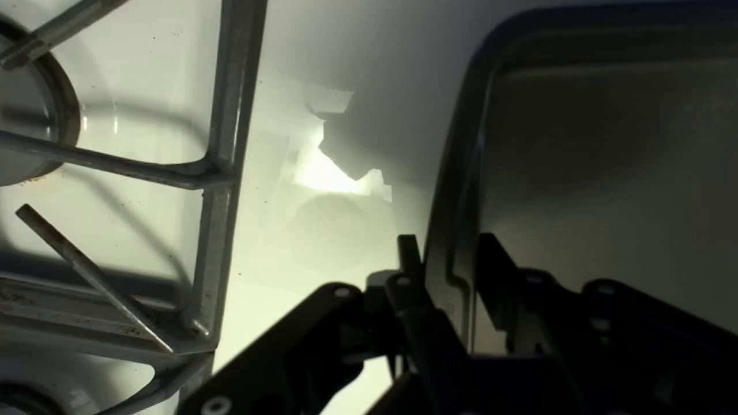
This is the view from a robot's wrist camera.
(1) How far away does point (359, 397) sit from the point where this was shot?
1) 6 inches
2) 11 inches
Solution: 2
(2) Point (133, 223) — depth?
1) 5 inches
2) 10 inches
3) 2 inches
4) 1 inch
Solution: 2
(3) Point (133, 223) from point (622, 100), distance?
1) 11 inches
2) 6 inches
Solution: 1
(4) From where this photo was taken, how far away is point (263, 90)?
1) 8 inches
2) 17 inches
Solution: 1
